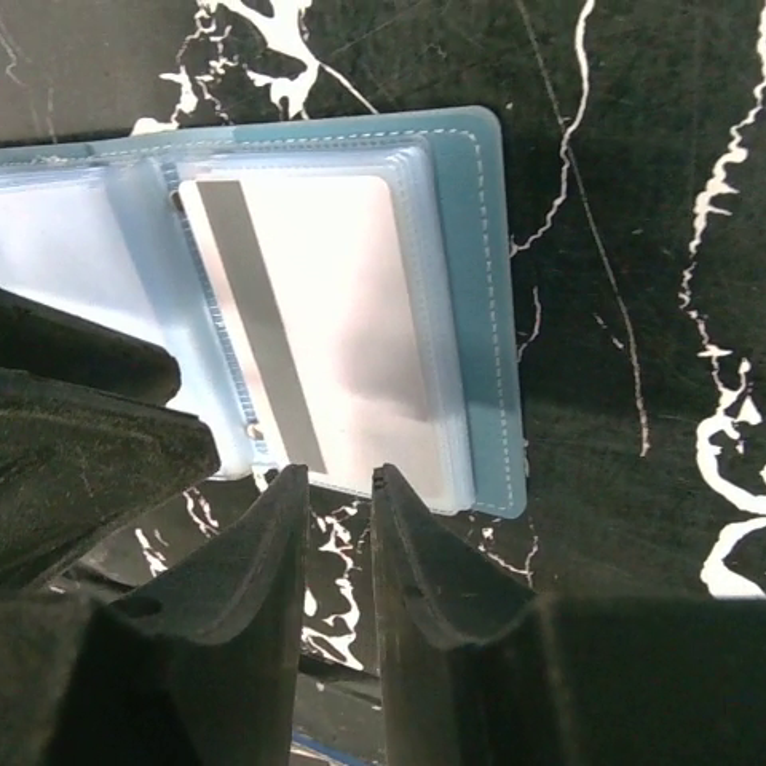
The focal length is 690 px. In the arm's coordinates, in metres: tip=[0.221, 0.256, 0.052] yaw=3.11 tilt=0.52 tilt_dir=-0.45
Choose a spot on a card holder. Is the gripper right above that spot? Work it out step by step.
Card holder: pixel (286, 251)
Where the gripper would land: (389, 405)
Offset right in the picture: about -0.026 m
Offset up in the picture: about 0.035 m
Picture right, in the arm's axes = (cos(yaw), sin(yaw)) = (cos(3.11), sin(3.11)) = (-1.000, 0.032)
Picture up, in the arm's axes = (-sin(yaw), cos(yaw)) = (-0.032, -1.000)
Move = offset right * picture right + offset up * picture up = -0.026 * (-1.000, 0.032) + 0.035 * (-0.032, -1.000) = (0.025, -0.036) m
Goal = tip + move = (0.221, 0.256) + (0.025, -0.036) = (0.246, 0.220) m
Distance to move = sqrt(0.025^2 + (-0.036)^2) = 0.044 m
Lined up (within 0.02 m)? 0.044 >= 0.02, so no
